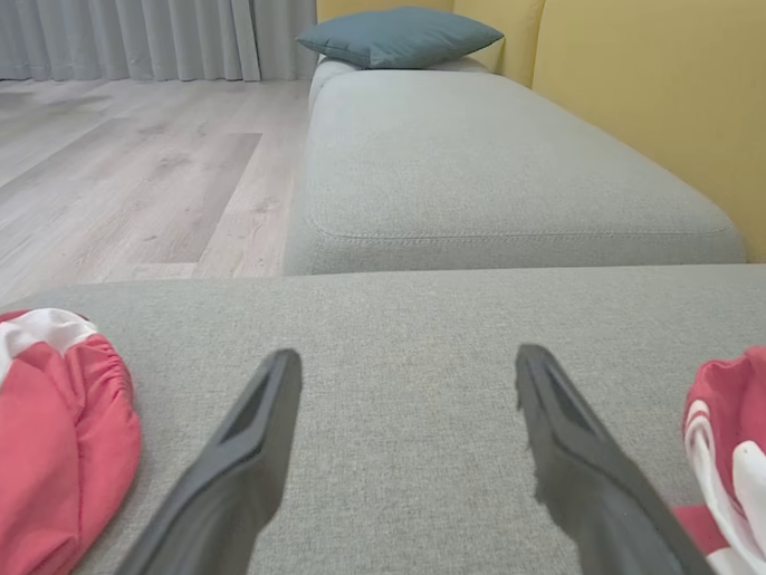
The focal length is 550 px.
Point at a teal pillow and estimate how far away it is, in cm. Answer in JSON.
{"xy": [408, 37], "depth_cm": 156.4}
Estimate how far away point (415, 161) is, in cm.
73.3
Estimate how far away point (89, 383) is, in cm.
26.9
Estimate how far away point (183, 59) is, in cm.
335.6
